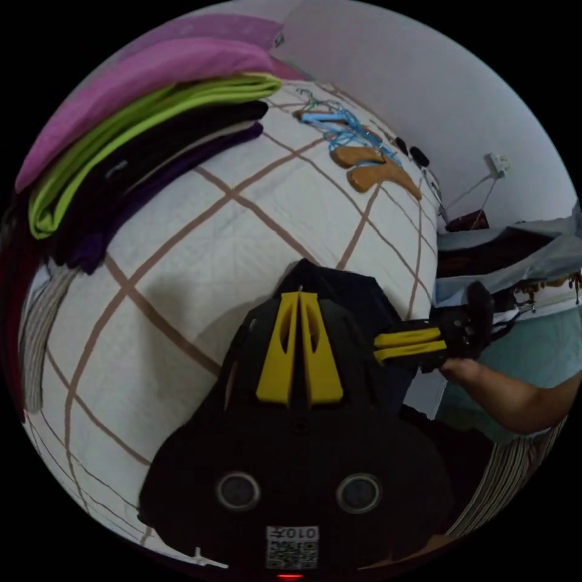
How far away from the viewer does the point at (390, 158) sit?
0.480 metres.

Camera distance of the point at (162, 188)?
0.176 metres.

how far behind the point at (257, 222), depth-wise, is the point at (295, 167)?
0.054 metres.

Depth-wise, the point at (206, 256) or the point at (233, 160): which comes first?
The point at (206, 256).

